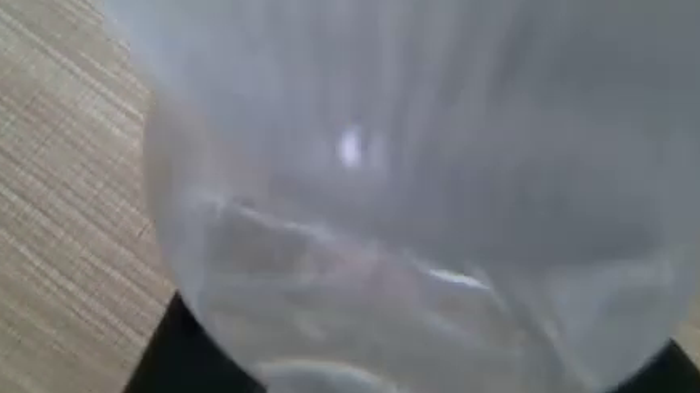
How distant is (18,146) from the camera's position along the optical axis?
0.198 meters

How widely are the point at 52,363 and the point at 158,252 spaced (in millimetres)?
53

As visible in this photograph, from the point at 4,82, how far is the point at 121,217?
73 mm

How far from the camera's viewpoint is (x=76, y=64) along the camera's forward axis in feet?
0.682

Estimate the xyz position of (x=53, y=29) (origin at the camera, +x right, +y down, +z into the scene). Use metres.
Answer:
(-0.120, -0.068, 0.210)

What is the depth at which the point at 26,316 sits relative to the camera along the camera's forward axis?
0.186 metres

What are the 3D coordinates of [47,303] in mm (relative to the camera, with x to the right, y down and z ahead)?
(-110, 39, 187)

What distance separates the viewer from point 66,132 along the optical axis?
202 millimetres

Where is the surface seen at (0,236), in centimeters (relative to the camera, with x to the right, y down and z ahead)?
(-12.9, 1.5, 19.1)

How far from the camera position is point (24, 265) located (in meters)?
0.189

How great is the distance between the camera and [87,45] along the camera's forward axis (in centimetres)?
21.0

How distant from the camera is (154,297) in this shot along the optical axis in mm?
192

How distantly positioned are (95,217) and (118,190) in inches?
0.51

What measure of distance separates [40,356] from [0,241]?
0.045 meters

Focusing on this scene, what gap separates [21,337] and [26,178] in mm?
59

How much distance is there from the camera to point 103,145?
202mm

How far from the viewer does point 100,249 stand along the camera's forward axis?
7.61 inches
